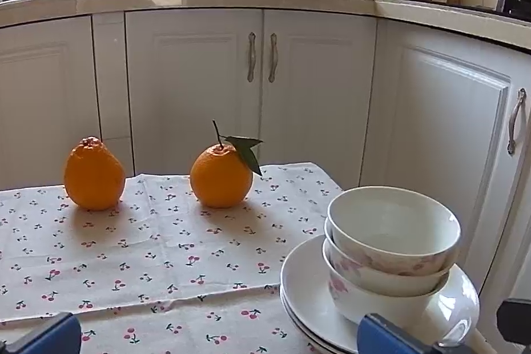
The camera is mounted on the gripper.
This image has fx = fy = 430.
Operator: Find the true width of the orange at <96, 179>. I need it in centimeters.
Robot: 8.9 centimeters.
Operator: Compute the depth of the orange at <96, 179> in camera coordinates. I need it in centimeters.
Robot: 52.4 centimeters.
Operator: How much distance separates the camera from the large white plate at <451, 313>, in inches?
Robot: 13.3 inches.
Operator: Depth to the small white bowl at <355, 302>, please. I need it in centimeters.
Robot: 31.2 centimeters.
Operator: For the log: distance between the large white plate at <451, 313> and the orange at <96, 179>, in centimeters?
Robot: 43.2 centimeters.
